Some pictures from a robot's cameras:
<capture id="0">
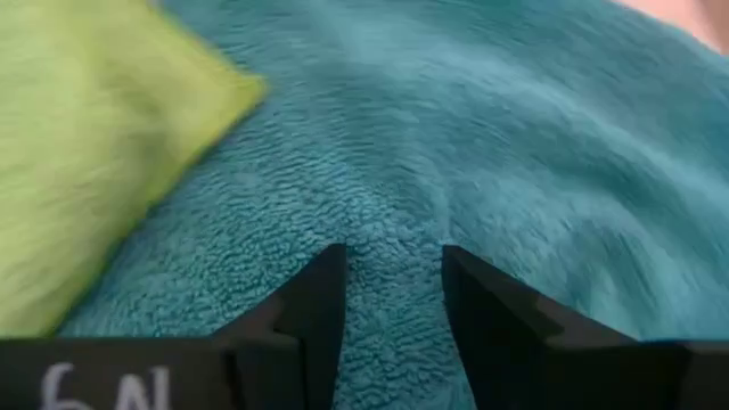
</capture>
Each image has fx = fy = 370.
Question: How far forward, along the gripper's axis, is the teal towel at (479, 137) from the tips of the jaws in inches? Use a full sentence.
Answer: Projected onto the approach axis, the distance from the fingertips to the teal towel at (479, 137) comes to 1.1 in.

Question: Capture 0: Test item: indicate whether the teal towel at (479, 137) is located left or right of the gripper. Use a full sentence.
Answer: The teal towel at (479, 137) lies to the gripper's right.

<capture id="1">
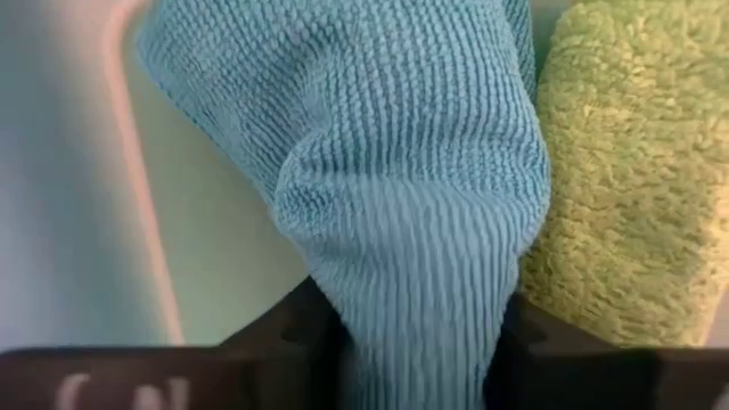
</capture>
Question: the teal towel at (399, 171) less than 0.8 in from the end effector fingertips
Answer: No

